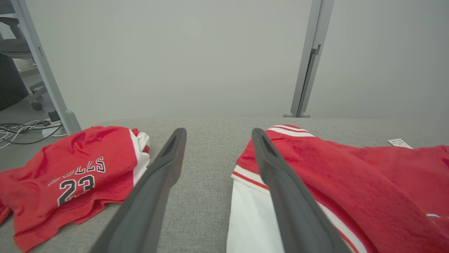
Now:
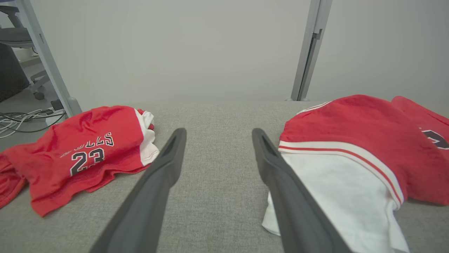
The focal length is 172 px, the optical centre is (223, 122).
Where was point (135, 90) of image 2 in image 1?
[133, 103]
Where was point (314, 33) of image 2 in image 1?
[313, 49]
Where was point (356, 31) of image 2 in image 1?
[354, 47]
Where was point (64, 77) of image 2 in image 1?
[61, 90]
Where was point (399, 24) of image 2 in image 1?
[396, 39]
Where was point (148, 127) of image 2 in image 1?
[143, 149]
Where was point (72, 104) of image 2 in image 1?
[69, 117]
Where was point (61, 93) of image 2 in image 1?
[58, 106]
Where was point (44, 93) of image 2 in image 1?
[42, 103]
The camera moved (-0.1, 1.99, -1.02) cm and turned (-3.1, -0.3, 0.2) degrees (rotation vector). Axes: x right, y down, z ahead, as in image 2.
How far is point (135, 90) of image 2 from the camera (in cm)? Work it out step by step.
Match in image 1: (133, 103)
Lens distortion: small
Without the rotation = (133, 103) rotated by (3.1, 0.3, -0.2) degrees = (133, 94)
Disparity in y = 94 − 90 = 4 px, too small to triangulate
Depth by eye ≈ 71.9 cm
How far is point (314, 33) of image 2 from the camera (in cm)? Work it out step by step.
Match in image 1: (313, 49)
Lens distortion: small
Without the rotation = (313, 49) rotated by (3.1, 0.3, -0.2) degrees = (316, 37)
Disparity in y = 37 − 33 = 4 px, too small to triangulate
Depth by eye ≈ 59.3 cm
